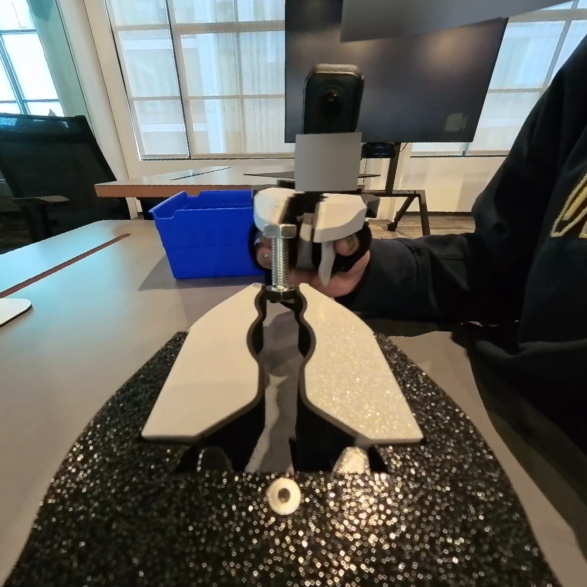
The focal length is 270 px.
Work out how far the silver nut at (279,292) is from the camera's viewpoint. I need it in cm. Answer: It's roughly 12.3 centimeters from the lens.
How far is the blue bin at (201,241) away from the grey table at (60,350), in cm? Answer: Close to 20.8 centimeters.
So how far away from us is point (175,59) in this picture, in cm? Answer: About 347.7 centimeters.
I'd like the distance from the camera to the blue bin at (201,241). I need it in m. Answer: About 0.387 meters.
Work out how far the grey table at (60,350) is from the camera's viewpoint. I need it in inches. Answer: 10.1 inches or so.
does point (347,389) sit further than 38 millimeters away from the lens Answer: Yes
